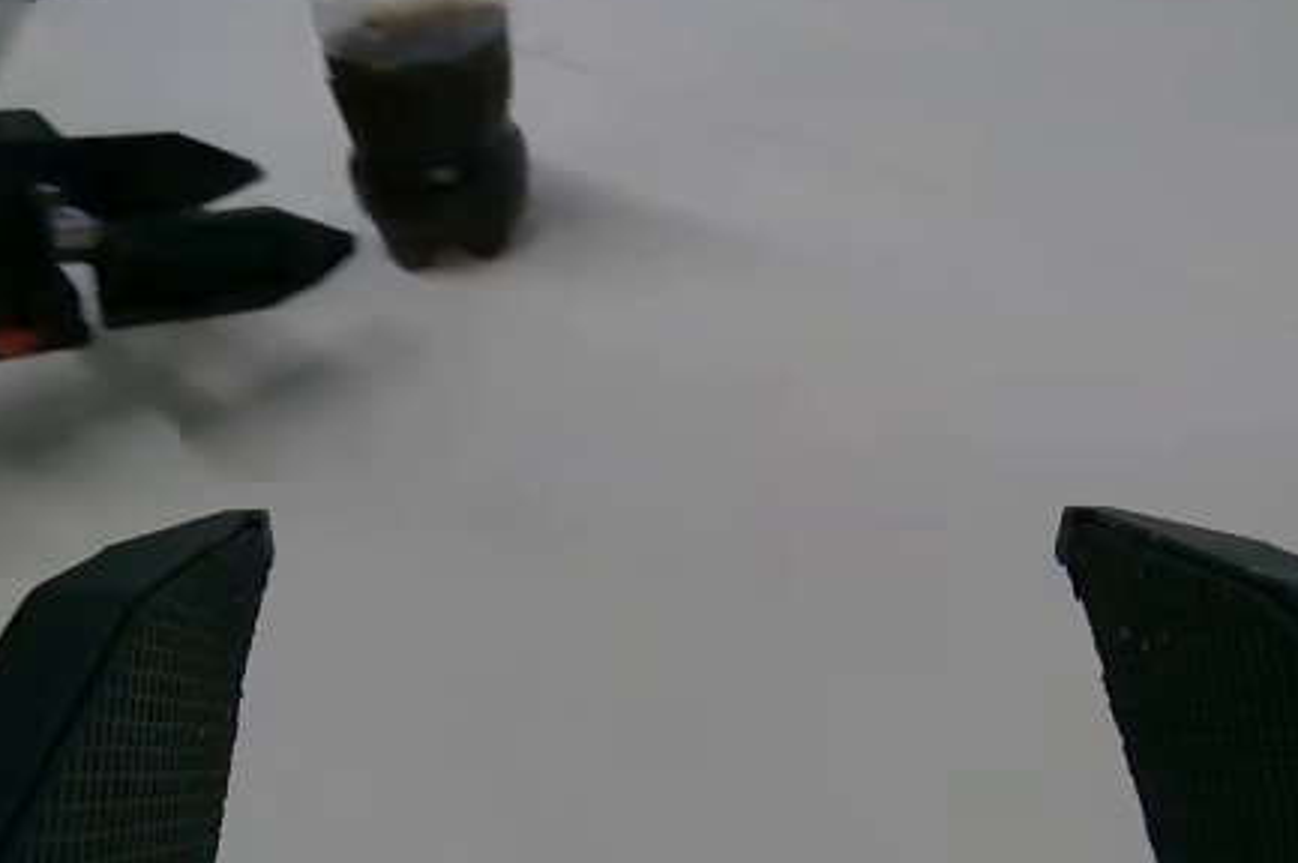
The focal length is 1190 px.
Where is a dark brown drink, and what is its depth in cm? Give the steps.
Pixel: (421, 76)
Opposite edges: (412, 11), (449, 254)
Apparent size = √((449 − 412)² + (254 − 11)²) = 246 px
True size ≈ 7.4 cm
Distance = focal length × true size / apparent size = 1190 × 7.4 / 246 = 35.8 cm
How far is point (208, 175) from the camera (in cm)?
37.6
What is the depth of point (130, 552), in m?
0.086
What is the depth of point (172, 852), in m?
0.078
